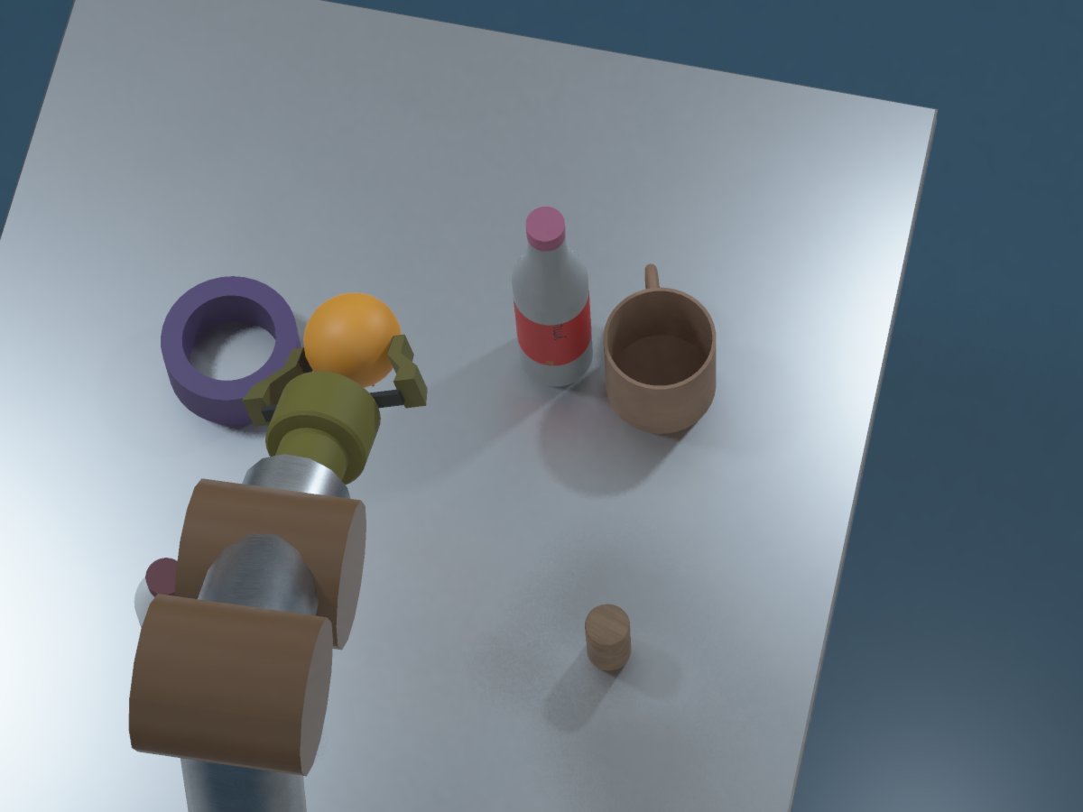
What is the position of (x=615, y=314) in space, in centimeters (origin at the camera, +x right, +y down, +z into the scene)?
(5.9, -7.3, 318.1)

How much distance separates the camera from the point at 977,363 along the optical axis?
4.096 meters

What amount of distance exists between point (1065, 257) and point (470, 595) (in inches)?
46.35

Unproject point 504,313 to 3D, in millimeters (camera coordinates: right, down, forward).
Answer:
(-31, -76, 3276)

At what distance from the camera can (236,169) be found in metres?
3.342

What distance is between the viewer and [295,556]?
8.981 ft

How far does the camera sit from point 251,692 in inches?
101.68

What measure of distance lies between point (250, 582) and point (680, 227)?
2.428 feet

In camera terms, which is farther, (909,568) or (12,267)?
(909,568)

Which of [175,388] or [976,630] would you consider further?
[976,630]

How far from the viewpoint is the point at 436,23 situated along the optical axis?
3.393 metres

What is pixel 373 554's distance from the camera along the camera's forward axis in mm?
3192

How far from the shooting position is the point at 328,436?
9.393 ft

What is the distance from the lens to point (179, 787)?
3117 mm

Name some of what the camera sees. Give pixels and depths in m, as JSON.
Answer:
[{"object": "bottle", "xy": [551, 303], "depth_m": 3.115}]

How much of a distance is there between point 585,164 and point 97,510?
1.636 feet

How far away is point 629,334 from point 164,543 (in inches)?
16.14
